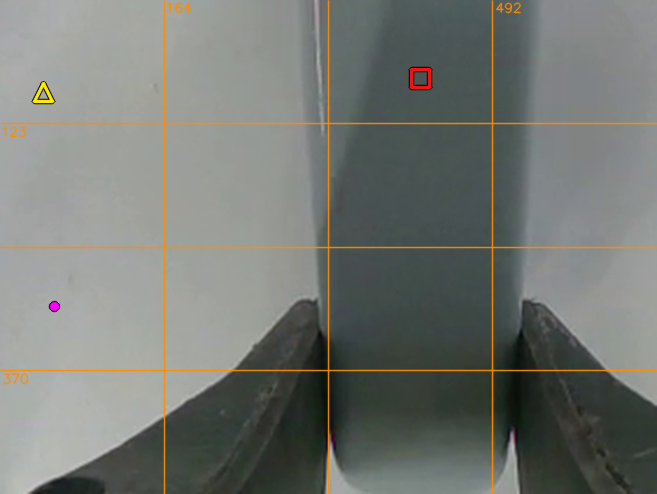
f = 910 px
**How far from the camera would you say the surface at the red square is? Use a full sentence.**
The surface at the red square appears at a camera distance of 4.3 inches.

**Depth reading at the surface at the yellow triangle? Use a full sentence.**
As far as I can tell, the surface at the yellow triangle is 8.3 inches from the camera.

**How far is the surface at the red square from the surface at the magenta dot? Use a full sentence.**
The surface at the magenta dot lies at a distance from the surface at the red square of about 5.2 inches.

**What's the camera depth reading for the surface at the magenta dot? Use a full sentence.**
From where the picture was taken, the surface at the magenta dot is about 8.5 inches away.

